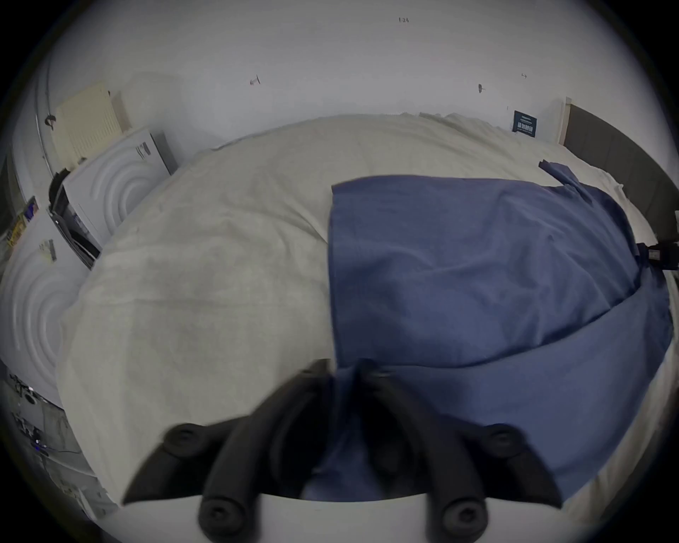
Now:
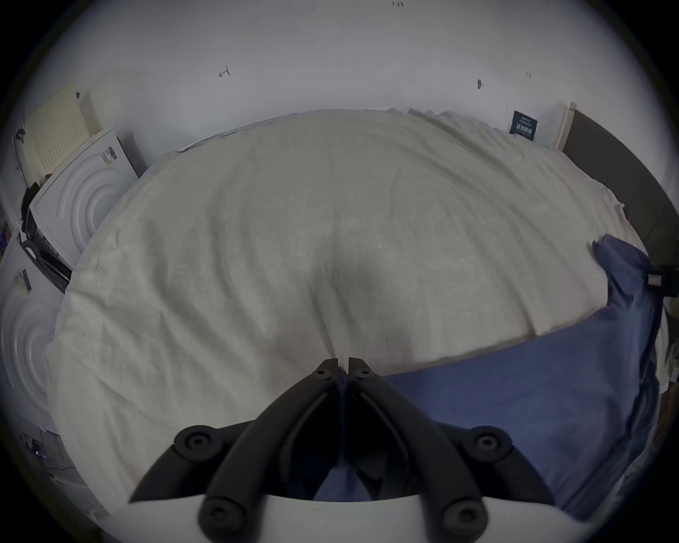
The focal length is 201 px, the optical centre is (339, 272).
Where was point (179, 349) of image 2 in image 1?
[238, 247]
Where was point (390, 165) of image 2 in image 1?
[405, 145]
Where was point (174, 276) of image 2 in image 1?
[234, 208]
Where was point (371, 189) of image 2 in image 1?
[393, 156]
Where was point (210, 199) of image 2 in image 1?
[260, 168]
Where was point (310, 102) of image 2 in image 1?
[332, 109]
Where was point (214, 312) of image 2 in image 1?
[276, 218]
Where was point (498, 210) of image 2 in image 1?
[492, 170]
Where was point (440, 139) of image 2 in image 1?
[445, 132]
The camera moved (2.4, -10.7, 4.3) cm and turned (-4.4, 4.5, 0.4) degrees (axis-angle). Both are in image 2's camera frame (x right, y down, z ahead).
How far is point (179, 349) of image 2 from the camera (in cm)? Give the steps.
Match in image 1: (238, 247)
Lens distortion: too large to triangulate
Estimated depth ≈ 13.1 cm
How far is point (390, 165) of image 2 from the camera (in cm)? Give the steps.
Match in image 1: (405, 145)
Lens distortion: too large to triangulate
Estimated depth ≈ 26.3 cm
